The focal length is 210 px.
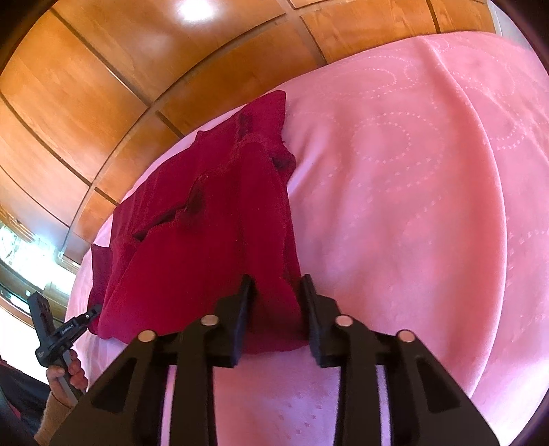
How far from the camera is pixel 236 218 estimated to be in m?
0.151

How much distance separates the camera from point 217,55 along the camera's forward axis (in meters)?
0.313

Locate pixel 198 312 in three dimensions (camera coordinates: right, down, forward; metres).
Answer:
(-0.052, 0.057, 0.132)

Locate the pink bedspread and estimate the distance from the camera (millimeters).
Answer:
(412, 206), 109 millimeters

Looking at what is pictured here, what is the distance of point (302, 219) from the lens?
0.148 meters

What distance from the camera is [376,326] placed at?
8.8cm

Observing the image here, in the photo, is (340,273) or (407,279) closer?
(407,279)

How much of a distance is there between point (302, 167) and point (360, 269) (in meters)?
0.105

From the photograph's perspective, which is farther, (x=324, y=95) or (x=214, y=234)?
(x=324, y=95)

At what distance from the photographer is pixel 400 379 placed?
0.049m

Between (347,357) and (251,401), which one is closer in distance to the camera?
(347,357)

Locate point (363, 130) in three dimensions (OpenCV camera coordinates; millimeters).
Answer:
(82, -91, 167)

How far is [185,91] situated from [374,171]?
442 millimetres

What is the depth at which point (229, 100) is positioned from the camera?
39.8 cm

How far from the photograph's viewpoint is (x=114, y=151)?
45.3cm

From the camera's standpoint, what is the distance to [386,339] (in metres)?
0.067

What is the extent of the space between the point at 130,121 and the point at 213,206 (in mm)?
468

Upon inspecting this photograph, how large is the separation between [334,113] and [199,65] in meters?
0.335
